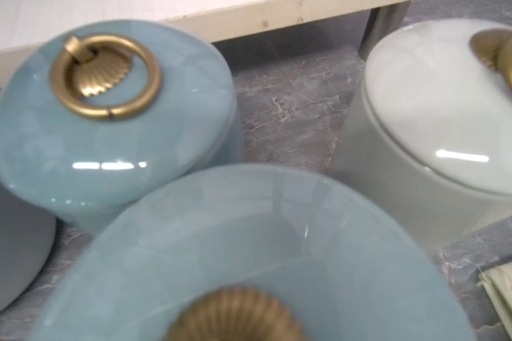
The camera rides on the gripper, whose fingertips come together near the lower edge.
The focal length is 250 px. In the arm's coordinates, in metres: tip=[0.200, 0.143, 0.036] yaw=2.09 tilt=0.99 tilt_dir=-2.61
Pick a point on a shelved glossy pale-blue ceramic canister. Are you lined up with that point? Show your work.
Shelved glossy pale-blue ceramic canister: pixel (113, 112)
Going straight down, the gripper lands at: (272, 328)
Gap right in the image ≈ -0.039 m
Gap up in the image ≈ 0.041 m
Image right, in the arm's axes = (cos(yaw), sin(yaw)) = (cos(2.09), sin(2.09)) = (-0.496, 0.868)
Image up, in the arm's axes = (-sin(yaw), cos(yaw)) = (-0.868, -0.496)
Move = gap right × image right + gap up × image up = -0.039 × (-0.496, 0.868) + 0.041 × (-0.868, -0.496) = (-0.016, -0.054) m
Target = tip + move = (0.200, 0.143) + (-0.016, -0.054) = (0.184, 0.089) m
Length of the move = √((-0.016)² + (-0.054)²) = 0.056 m
Lined up (within 0.02 m)? 0.056 ≥ 0.02, so no
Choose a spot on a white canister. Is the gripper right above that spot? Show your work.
White canister: pixel (462, 141)
Going straight down, the gripper lands at: (272, 328)
Gap right in the image ≈ 0.053 m
Gap up in the image ≈ 0.040 m
Image right, in the arm's axes = (cos(yaw), sin(yaw)) = (cos(2.09), sin(2.09)) = (-0.496, 0.868)
Image up, in the arm's axes = (-sin(yaw), cos(yaw)) = (-0.868, -0.496)
Move = gap right × image right + gap up × image up = 0.053 × (-0.496, 0.868) + 0.040 × (-0.868, -0.496) = (-0.061, 0.026) m
Target = tip + move = (0.200, 0.143) + (-0.061, 0.026) = (0.139, 0.169) m
Length of the move = √((-0.061)² + 0.026²) = 0.066 m
Lined up (within 0.02 m)? 0.066 ≥ 0.02, so no
